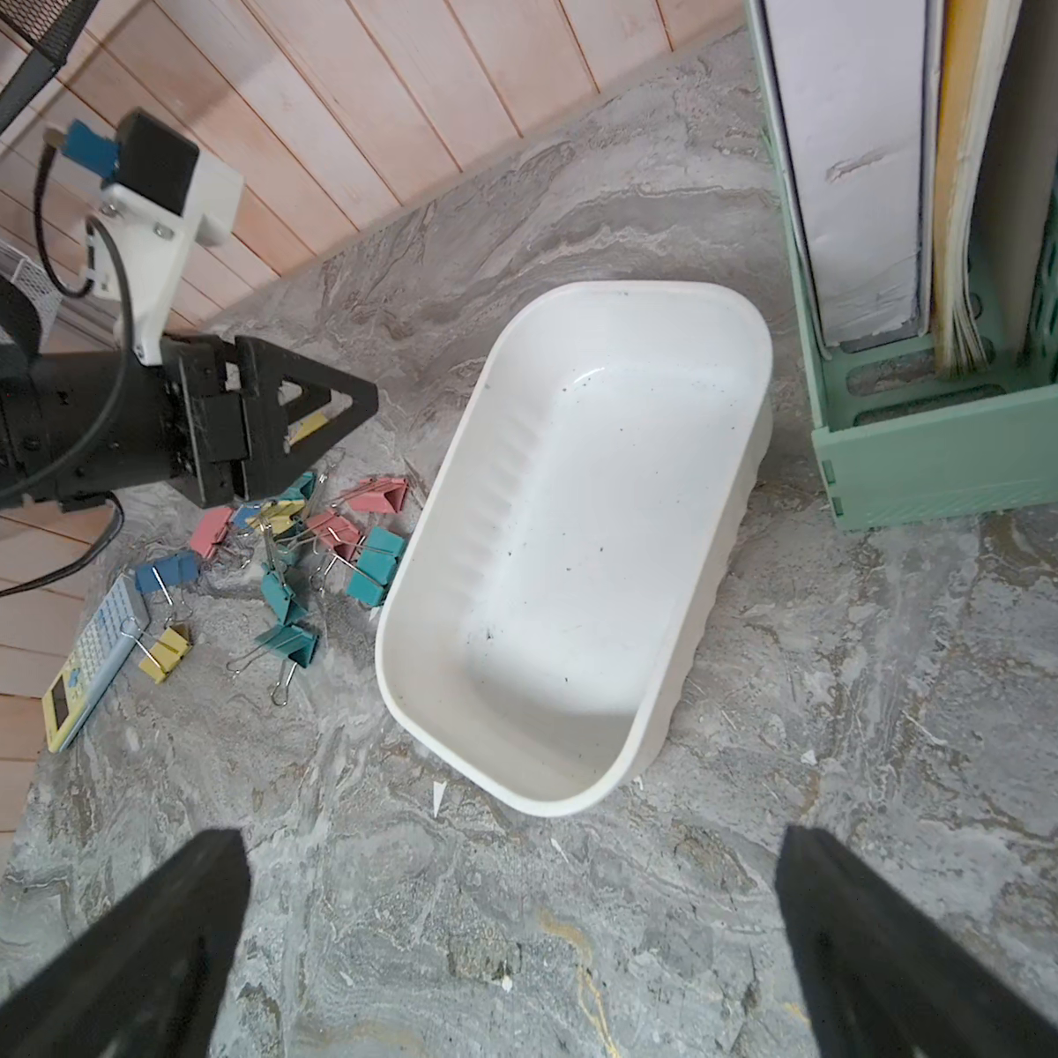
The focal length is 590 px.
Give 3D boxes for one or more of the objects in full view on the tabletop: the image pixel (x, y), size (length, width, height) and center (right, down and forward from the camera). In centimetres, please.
white plastic bin: [550, 600], [26.2, 17.4, 5.4], [3.0, 0.2, 33.2] cm

